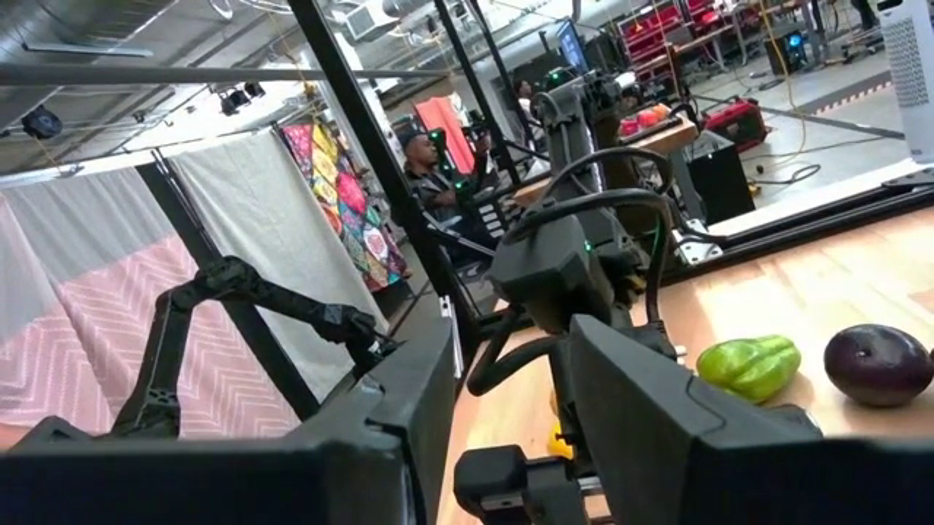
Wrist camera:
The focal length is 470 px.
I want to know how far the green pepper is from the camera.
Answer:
44.5 centimetres.
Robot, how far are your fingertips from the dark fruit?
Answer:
43.3 centimetres.
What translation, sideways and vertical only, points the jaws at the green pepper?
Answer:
Right 25.5 centimetres, down 19.3 centimetres.
